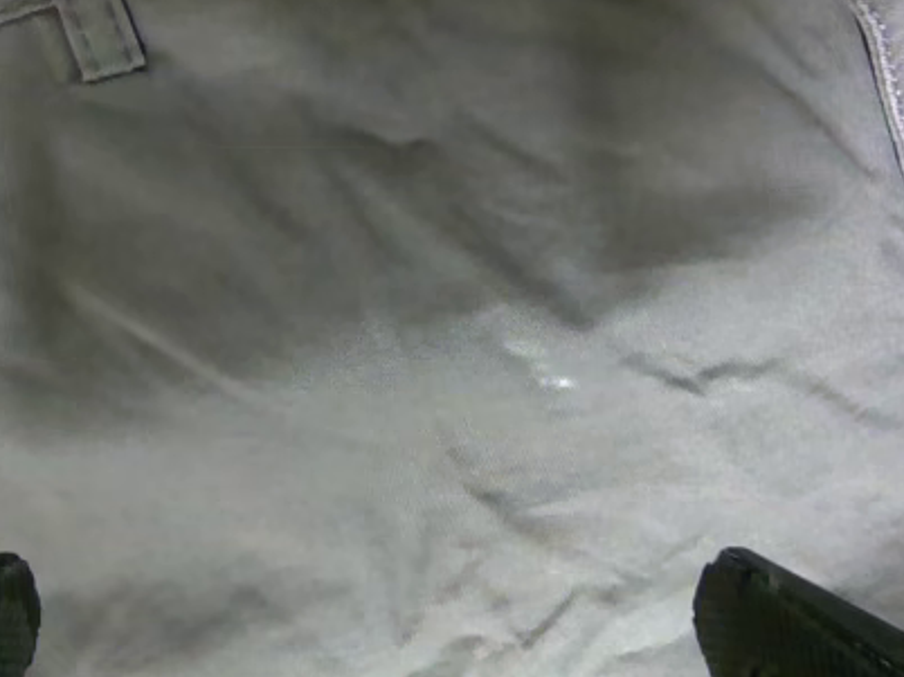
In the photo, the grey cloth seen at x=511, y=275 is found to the right of the gripper.
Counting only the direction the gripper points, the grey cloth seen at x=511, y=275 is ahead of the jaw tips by 7.1 cm.
